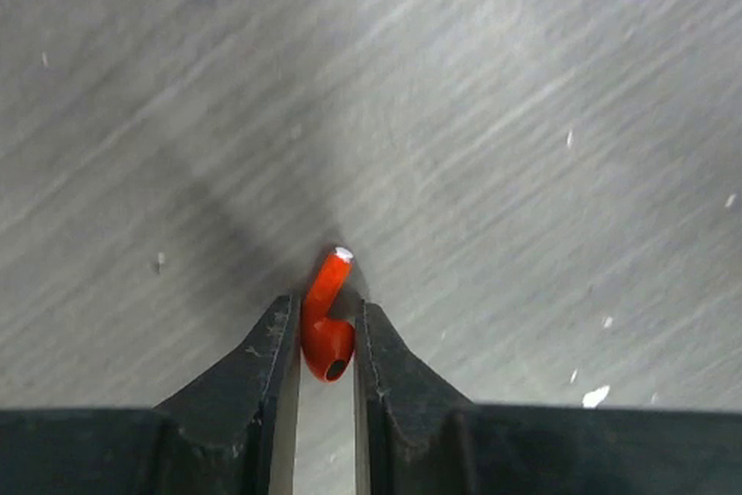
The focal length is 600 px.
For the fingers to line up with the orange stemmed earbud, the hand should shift 0.1cm right.
